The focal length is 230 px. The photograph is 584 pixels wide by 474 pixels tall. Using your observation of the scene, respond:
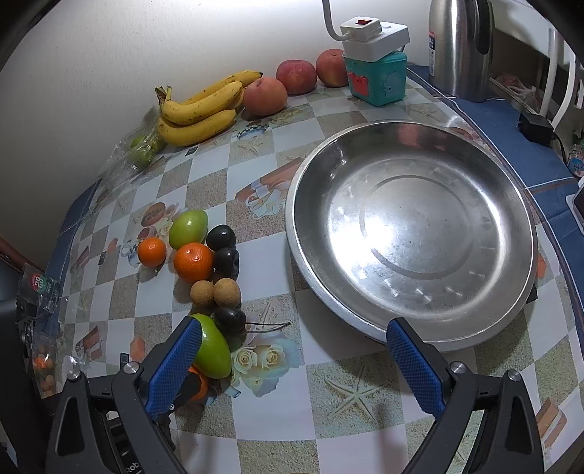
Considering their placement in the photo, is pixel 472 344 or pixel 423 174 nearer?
pixel 472 344

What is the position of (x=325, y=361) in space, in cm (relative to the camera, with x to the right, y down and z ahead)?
(2.5, 9.3, 15.4)

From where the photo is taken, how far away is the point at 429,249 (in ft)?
0.575

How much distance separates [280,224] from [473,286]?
0.620ft

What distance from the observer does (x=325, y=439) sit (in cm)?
12.0

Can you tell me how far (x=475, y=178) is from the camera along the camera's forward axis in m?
0.183

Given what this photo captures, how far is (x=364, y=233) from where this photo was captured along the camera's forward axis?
0.654ft

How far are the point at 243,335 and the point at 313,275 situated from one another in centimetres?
8.3

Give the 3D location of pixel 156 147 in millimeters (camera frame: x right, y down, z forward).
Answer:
(-280, -191, 397)

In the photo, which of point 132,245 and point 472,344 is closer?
point 472,344

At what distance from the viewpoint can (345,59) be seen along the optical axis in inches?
10.56

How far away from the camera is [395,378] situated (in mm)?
133

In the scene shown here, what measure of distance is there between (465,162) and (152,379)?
0.300 m

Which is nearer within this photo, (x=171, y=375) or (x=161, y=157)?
(x=171, y=375)

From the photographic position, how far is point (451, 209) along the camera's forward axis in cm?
18.7

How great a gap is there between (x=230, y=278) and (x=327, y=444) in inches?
6.27

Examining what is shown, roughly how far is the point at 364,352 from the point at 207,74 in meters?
0.541

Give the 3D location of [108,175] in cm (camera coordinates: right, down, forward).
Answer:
(-40.8, -14.7, 38.5)

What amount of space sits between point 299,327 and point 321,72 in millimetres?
412

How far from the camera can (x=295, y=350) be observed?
0.537 ft

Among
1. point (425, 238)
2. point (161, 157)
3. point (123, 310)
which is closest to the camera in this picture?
point (425, 238)

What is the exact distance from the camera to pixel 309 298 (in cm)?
18.4

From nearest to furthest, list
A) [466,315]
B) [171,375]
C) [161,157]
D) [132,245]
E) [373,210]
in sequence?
[171,375]
[466,315]
[373,210]
[132,245]
[161,157]
